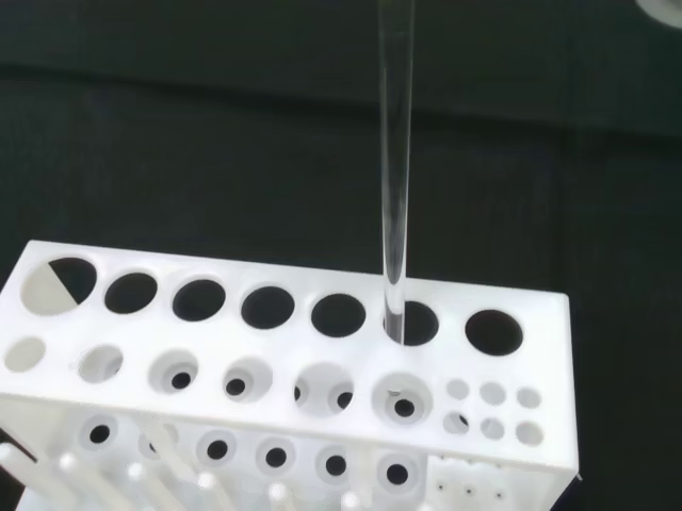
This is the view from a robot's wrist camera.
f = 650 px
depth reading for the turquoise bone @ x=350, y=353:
no turquoise bone visible
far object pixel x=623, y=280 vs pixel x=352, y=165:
pixel x=352, y=165
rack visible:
yes
